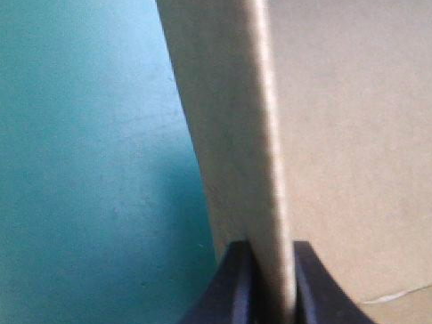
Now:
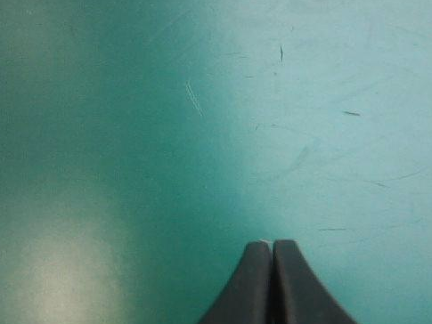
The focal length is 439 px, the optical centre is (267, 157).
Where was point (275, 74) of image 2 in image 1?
out of view
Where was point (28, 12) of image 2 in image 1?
out of view
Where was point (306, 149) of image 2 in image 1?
out of view
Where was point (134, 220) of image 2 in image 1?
out of view
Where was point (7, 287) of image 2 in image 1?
out of view
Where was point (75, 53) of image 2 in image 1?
out of view
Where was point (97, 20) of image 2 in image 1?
out of view
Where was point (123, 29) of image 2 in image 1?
out of view
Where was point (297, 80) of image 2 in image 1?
out of view
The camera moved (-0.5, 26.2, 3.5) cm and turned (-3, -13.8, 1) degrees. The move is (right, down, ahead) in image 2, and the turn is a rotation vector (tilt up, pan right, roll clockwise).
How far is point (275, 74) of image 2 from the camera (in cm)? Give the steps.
In image 1: out of view, so can't triangulate
Estimated depth ≈ 24.2 cm
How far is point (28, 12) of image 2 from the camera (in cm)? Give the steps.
In image 1: out of view, so can't triangulate
Estimated depth ≈ 24.3 cm
